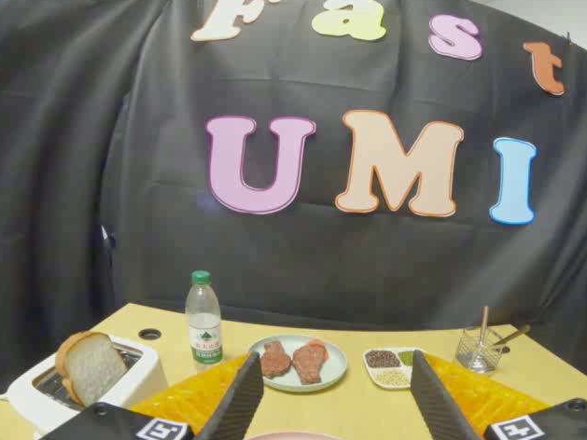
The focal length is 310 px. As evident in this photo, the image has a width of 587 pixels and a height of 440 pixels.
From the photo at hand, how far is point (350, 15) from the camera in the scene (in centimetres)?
77.0

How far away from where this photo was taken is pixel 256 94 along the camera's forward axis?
2.721 feet

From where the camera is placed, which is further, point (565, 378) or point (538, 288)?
point (538, 288)

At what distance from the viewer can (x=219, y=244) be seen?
881mm

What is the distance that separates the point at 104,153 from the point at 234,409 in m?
0.993

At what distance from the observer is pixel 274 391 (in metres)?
0.472

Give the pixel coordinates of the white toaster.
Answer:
(21, 397)

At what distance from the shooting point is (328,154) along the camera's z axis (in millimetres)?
827

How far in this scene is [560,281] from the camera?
0.746 metres

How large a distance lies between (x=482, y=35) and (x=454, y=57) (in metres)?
0.212

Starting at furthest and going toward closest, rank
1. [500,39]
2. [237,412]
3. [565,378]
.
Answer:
[500,39]
[565,378]
[237,412]

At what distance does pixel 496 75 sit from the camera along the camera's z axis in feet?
2.488

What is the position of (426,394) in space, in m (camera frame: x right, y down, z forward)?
(0.052, 0.084, 0.098)

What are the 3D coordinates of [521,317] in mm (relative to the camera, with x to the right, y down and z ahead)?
(750, 374, 766)

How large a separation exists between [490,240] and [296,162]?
649 mm

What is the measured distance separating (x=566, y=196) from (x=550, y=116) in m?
0.347

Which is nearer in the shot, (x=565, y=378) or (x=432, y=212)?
(x=565, y=378)

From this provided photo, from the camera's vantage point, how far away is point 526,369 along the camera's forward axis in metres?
0.469
